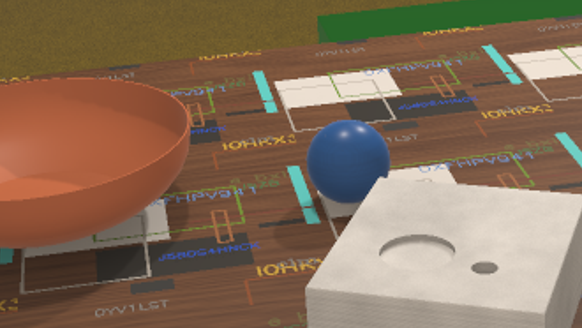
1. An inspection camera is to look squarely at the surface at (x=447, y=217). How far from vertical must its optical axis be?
0 degrees
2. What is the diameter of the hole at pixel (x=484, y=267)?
0.014m
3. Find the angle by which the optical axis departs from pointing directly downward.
66 degrees
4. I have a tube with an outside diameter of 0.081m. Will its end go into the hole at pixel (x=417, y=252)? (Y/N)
N
